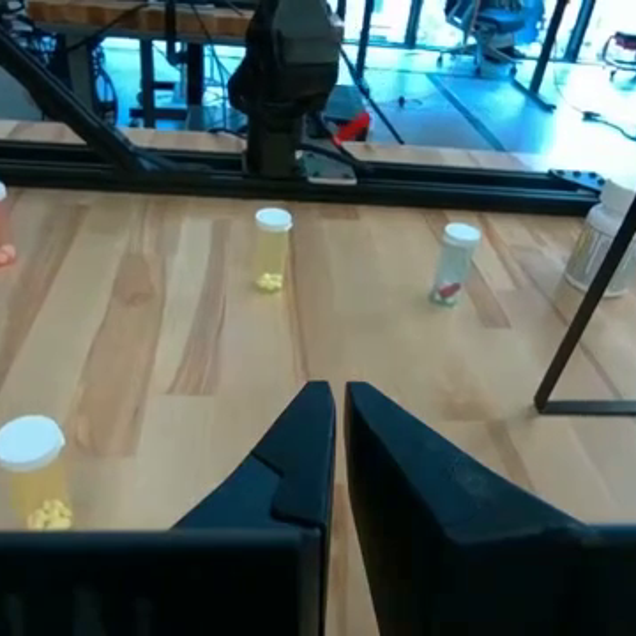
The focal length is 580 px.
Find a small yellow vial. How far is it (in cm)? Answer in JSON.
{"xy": [272, 219], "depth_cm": 42.0}
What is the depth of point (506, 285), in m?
0.486
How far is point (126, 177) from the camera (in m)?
0.563
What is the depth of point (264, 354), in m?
0.389
